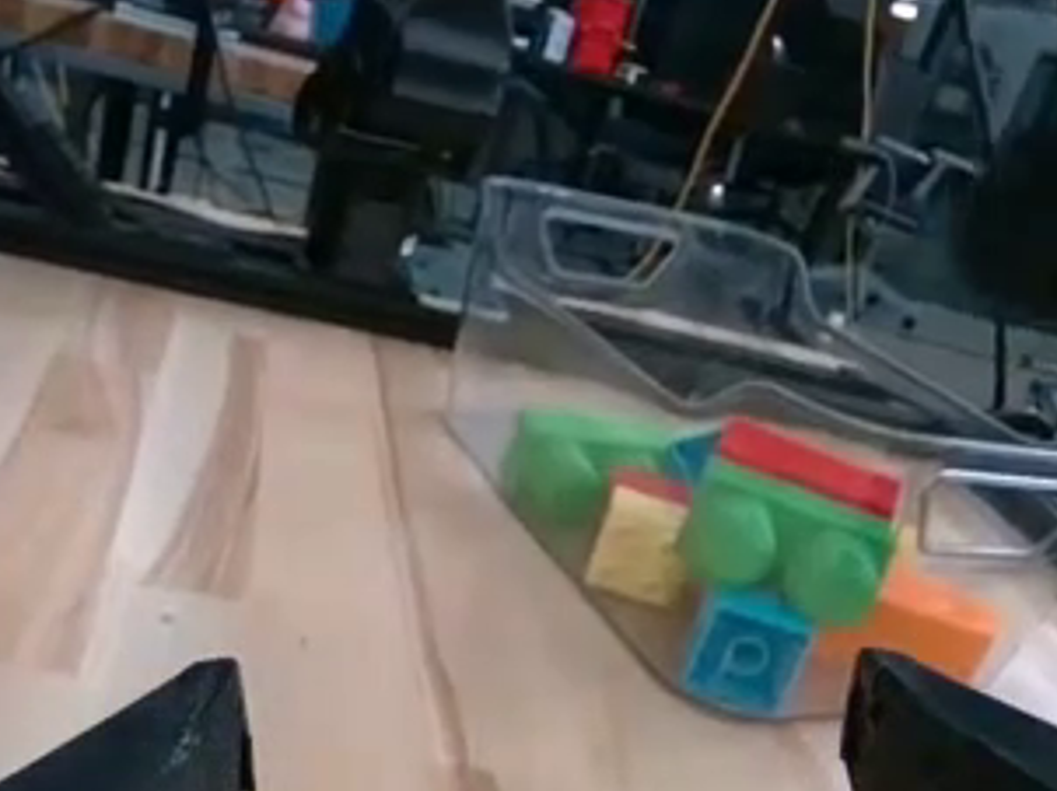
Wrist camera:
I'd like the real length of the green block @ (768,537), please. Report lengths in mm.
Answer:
around 62 millimetres
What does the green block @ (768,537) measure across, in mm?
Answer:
33 millimetres or so.
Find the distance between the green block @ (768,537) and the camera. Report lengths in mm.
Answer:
Depth: 356 millimetres.
